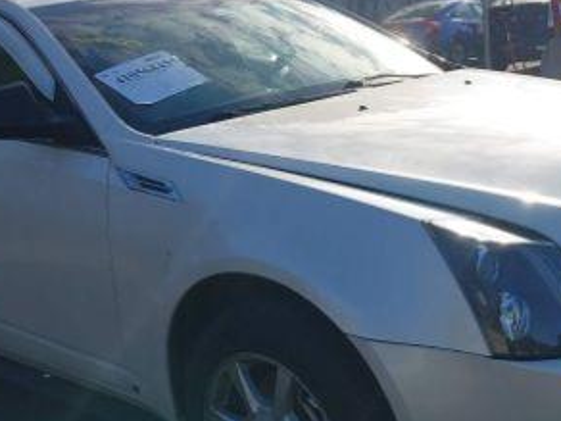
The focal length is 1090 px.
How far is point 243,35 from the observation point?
422cm

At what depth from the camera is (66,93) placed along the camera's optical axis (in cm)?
372

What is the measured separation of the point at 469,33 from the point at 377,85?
55.6ft

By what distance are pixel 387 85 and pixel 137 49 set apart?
0.96 meters

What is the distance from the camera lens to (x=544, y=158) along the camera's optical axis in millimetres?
3013

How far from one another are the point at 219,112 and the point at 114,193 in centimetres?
49

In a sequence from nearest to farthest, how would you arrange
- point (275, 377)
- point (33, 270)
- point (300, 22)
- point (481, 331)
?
point (481, 331), point (275, 377), point (33, 270), point (300, 22)

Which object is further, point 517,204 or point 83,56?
point 83,56

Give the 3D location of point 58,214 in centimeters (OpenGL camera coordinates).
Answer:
(-74, -1, -364)

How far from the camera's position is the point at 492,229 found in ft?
8.76

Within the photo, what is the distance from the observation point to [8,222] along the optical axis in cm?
388

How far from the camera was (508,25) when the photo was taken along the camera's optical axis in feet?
56.3

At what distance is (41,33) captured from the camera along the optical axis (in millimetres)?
3933

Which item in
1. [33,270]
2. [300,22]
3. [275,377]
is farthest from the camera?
[300,22]

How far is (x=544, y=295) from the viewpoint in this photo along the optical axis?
257 cm

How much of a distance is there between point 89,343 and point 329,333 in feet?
3.73

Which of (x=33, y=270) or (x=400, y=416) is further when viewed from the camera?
(x=33, y=270)

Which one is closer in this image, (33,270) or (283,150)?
(283,150)

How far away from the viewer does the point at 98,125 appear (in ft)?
11.7

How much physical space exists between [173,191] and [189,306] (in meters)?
0.35

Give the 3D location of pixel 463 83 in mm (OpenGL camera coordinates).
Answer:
(709, 489, -4214)

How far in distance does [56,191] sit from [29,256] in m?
0.31

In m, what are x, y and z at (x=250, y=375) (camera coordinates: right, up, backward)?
(-0.09, -0.48, -3.12)
